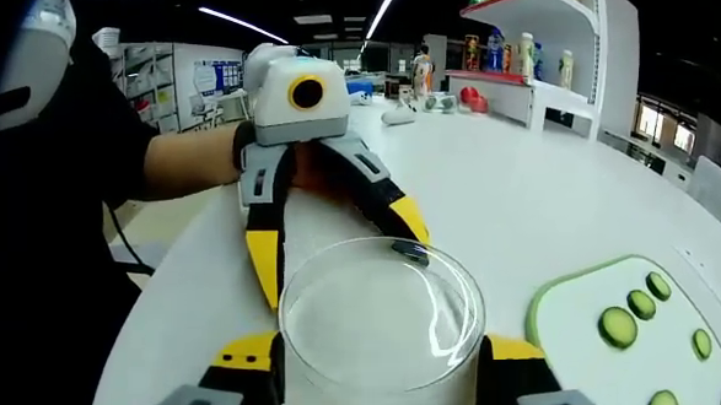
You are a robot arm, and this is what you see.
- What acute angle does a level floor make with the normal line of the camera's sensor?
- 28 degrees
